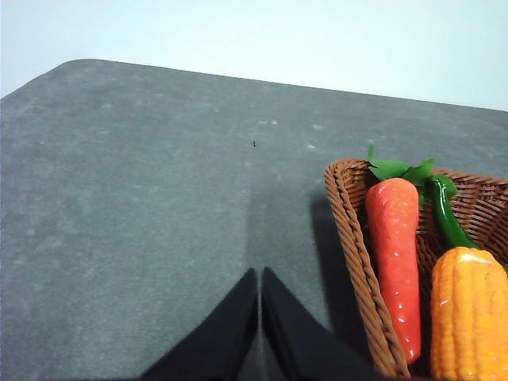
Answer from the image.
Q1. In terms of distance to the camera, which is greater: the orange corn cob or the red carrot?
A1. the red carrot

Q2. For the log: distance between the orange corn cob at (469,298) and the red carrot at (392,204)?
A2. about 8.5 cm

